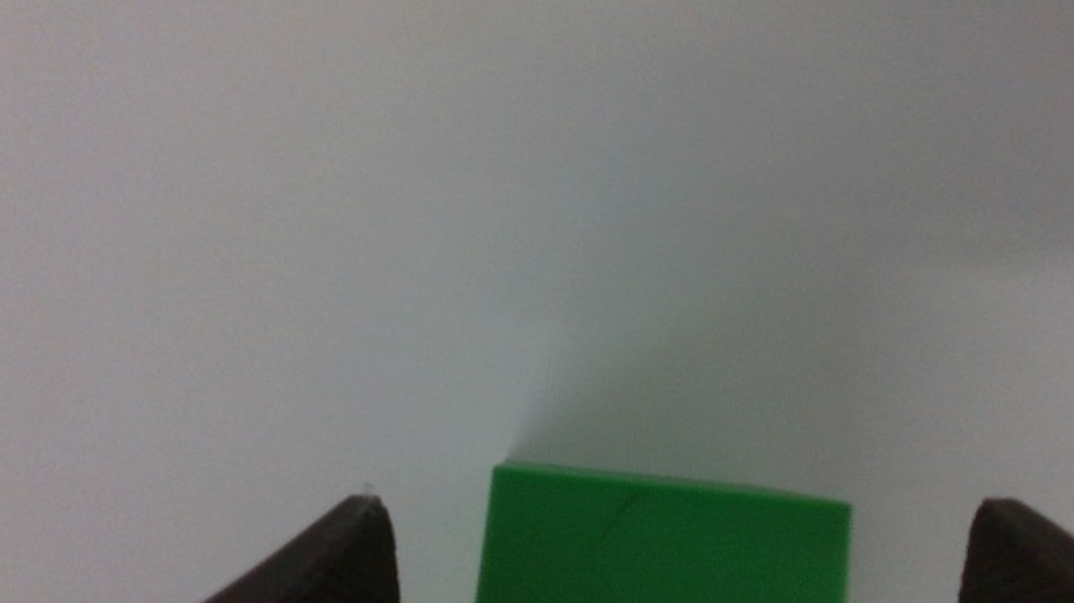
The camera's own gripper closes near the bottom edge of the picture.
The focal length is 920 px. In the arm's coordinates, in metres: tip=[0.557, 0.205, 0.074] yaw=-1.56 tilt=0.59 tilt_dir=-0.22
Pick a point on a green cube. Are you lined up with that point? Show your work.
Green cube: at (659, 581)
Going straight down, the gripper lands at: (647, 576)
Gap right in the picture: about 0.002 m
Gap up in the picture: about -0.001 m
Picture right, in the arm's axes = (cos(yaw), sin(yaw)) = (cos(-1.56), sin(-1.56)) = (0.011, -1.000)
Picture up, in the arm's axes = (-sin(yaw), cos(yaw)) = (1.000, 0.011)
Move = gap right * picture right + gap up * picture up = 0.002 * (0.011, -1.000) + (-0.001) * (1.000, 0.011) = (-0.001, -0.002) m
Target = tip + move = (0.557, 0.205) + (-0.001, -0.002) = (0.556, 0.203) m
Length of the move = sqrt((-0.001)^2 + (-0.002)^2) = 0.002 m
Lined up (within 0.02 m)? 0.002 < 0.02, so yes
